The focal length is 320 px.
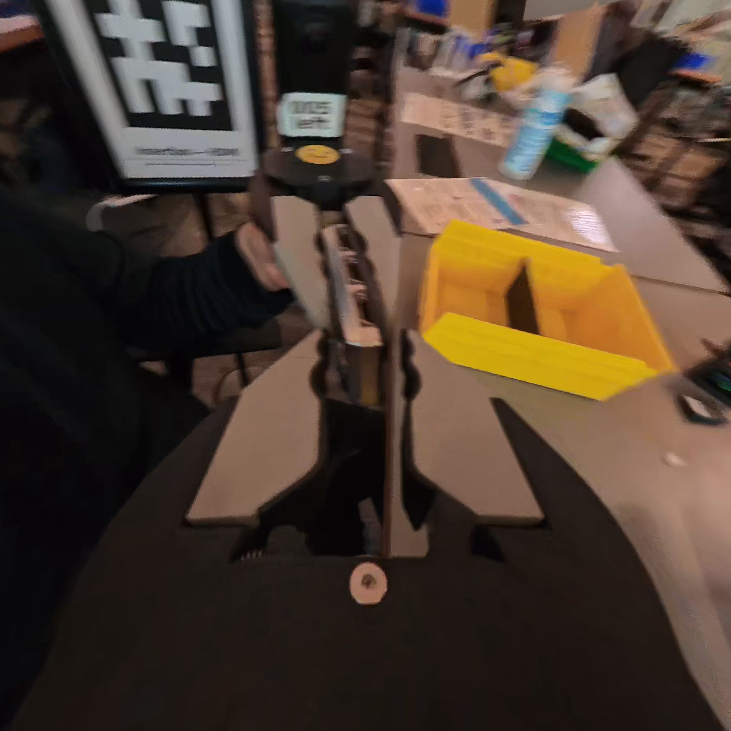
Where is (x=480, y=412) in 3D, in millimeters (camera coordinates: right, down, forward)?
(32, 13, 89)

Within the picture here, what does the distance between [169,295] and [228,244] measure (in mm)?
106

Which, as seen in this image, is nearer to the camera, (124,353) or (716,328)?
(124,353)

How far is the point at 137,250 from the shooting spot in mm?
383

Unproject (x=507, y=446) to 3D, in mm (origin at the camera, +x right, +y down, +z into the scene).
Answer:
(35, 20, 79)

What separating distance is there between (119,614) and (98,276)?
14.83 inches

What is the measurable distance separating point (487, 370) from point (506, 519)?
422 mm

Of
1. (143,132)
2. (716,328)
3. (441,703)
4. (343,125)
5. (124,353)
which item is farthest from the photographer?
(716,328)

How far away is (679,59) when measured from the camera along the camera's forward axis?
4.855 ft

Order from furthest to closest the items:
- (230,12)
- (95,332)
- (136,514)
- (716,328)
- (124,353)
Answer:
(716,328) → (230,12) → (124,353) → (95,332) → (136,514)

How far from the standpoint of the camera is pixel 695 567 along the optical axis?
35.6 cm

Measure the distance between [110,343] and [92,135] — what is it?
13.77 inches

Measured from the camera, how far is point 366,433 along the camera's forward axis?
511mm

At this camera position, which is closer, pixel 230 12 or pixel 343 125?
pixel 343 125

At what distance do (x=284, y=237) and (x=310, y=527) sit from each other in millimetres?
340

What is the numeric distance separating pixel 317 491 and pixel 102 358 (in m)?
0.33

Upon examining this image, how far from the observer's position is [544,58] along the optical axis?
151.6 centimetres

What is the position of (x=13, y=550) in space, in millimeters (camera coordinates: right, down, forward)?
(-224, 117, 208)

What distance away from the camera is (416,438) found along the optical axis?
0.264 ft

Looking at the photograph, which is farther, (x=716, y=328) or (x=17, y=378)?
(x=716, y=328)

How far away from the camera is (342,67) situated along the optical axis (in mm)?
183

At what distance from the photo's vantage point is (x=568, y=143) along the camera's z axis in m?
0.84

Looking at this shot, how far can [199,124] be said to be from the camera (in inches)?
18.90
